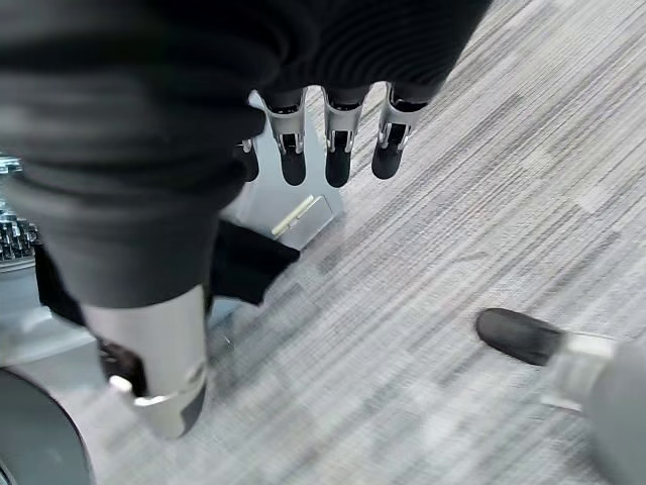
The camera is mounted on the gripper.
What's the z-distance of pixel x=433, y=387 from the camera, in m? That's 0.50 m.
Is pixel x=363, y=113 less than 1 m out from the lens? yep
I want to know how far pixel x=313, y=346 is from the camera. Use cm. Looks like 56 cm.
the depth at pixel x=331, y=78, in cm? 8 cm.
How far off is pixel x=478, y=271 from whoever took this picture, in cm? About 52 cm.
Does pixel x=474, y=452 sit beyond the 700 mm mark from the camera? nope
